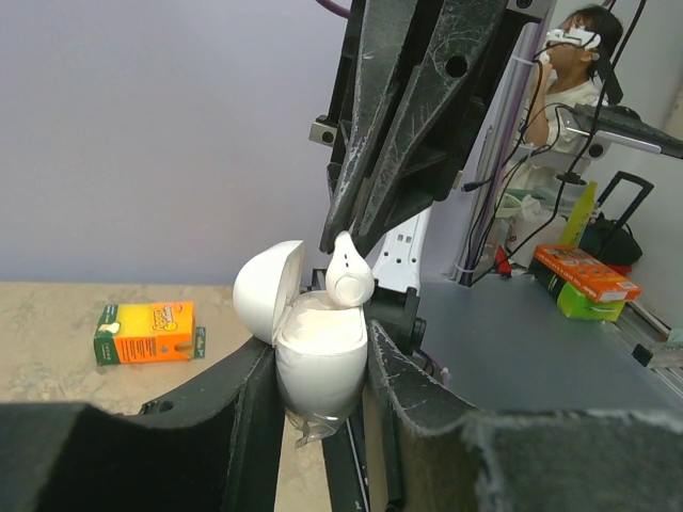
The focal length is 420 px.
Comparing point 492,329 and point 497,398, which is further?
point 492,329

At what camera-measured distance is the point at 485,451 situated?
0.032m

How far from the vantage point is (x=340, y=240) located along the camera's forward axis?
5.37 inches

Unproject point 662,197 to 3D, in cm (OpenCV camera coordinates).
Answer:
(156.1, -30.6, 204.5)

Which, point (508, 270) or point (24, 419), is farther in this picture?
point (508, 270)

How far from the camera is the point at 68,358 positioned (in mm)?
535

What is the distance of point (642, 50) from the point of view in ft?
6.428

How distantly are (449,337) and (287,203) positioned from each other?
35.8 centimetres

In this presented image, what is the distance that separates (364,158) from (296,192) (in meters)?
0.595

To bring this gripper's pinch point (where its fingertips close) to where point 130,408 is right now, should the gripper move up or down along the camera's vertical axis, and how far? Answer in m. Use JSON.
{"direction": "down", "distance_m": 0.150}

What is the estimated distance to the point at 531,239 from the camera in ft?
2.950

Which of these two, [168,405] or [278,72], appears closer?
[168,405]

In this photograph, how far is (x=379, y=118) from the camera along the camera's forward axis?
0.149m

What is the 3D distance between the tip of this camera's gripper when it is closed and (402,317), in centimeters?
33.8

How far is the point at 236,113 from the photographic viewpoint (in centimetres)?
64.7

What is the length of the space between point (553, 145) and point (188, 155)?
64.3 cm

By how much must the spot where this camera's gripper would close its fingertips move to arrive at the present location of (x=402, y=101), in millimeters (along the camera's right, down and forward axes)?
(28, -82, 3)

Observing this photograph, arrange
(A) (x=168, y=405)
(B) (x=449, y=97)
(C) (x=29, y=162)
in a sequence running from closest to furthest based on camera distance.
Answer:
(A) (x=168, y=405), (B) (x=449, y=97), (C) (x=29, y=162)

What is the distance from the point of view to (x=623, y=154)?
7.268 feet

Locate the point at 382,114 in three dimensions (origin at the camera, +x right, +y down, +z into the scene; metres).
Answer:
(0.012, -0.052, 0.149)

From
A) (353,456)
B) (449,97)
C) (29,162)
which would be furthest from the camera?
(29,162)

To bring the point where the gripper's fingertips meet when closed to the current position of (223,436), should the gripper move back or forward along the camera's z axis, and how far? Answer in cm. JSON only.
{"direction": "back", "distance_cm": 8.8}

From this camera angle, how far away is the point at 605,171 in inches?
88.21

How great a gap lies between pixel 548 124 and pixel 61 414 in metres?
0.867

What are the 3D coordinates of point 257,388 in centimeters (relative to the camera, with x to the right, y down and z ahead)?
(-1.9, 2.7, 8.6)

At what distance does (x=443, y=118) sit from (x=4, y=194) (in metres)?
0.743

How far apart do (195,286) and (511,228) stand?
64.4cm
